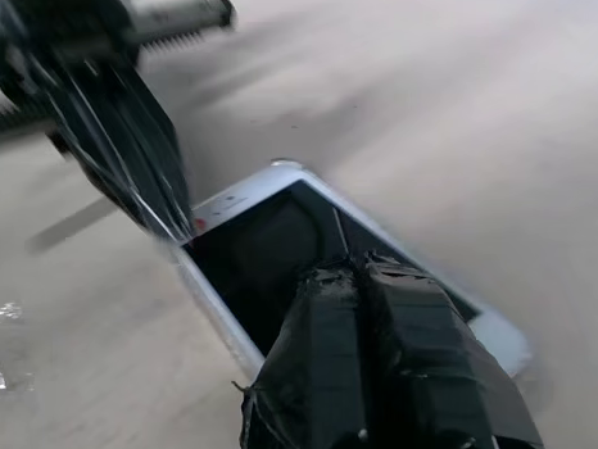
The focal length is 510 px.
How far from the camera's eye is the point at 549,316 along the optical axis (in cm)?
12.2

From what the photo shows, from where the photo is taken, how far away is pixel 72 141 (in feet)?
0.52

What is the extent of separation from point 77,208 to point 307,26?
14.9 centimetres

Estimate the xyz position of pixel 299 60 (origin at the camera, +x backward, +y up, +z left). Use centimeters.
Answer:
(-24.0, 7.7, 0.0)

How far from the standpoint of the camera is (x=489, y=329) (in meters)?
0.12

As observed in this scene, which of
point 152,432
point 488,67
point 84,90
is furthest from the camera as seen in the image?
point 488,67

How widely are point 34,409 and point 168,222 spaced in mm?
63

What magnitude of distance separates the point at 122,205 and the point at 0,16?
0.07 meters

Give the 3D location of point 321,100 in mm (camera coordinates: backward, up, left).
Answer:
(-212, 51, -9)

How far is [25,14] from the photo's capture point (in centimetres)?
15.0

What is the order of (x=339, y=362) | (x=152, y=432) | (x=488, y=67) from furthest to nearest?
(x=488, y=67)
(x=152, y=432)
(x=339, y=362)

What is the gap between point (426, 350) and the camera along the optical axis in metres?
0.06

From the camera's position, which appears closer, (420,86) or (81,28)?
(81,28)

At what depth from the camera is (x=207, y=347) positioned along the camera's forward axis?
13.9 centimetres

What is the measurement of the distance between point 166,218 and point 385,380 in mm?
101

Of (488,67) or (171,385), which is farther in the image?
(488,67)

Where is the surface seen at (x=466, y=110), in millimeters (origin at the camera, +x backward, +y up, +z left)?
(-187, 42, -62)

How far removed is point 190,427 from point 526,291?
91 millimetres

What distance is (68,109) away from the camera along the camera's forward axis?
156mm

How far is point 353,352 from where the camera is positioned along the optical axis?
0.06 meters

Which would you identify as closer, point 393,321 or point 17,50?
point 393,321

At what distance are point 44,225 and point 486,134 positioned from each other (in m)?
0.17

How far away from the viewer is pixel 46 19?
151 mm
